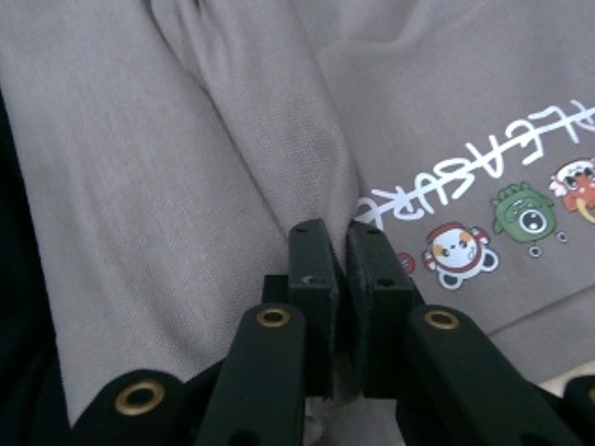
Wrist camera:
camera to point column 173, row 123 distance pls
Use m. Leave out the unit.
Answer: 0.129
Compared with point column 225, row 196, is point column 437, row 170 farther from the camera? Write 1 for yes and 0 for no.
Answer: 1
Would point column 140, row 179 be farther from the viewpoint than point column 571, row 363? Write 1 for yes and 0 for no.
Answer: 0
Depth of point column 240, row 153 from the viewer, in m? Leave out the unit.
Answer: 0.127
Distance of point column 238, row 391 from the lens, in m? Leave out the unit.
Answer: 0.055
